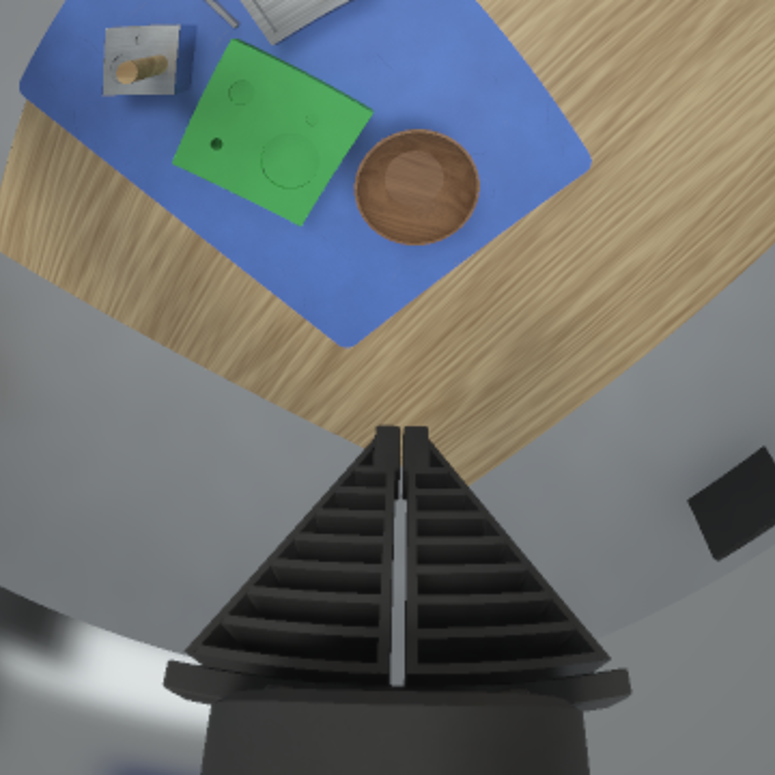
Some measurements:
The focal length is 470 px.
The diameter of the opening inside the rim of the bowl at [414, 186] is 9.3 centimetres.
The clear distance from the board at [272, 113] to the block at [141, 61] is 1.6 centimetres.
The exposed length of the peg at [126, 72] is 5.2 centimetres.
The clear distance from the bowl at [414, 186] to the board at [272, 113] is 1.5 centimetres.
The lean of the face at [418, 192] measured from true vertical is 89°.
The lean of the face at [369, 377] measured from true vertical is 90°.
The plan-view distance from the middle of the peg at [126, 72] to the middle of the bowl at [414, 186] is 22.1 centimetres.
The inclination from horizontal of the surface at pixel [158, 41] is 0°.
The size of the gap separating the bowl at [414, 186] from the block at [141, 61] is 15.1 centimetres.
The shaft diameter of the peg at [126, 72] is 1.5 centimetres.
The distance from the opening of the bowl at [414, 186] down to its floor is 3.0 centimetres.
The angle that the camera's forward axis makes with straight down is 42°.
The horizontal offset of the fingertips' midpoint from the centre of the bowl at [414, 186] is 4.0 centimetres.
